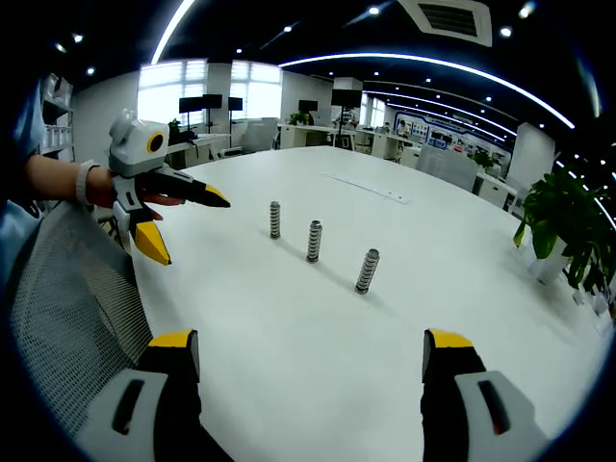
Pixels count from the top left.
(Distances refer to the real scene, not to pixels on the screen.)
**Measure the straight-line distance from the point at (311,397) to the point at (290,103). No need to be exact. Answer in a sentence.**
Measured point to point, the point at (311,397) and the point at (290,103) are 6.3 meters apart.

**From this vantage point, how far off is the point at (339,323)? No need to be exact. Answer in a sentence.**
The point at (339,323) appears at a camera distance of 0.2 meters.

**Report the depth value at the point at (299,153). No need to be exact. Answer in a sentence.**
Relative to the camera, the point at (299,153) sits at a depth of 0.9 meters.

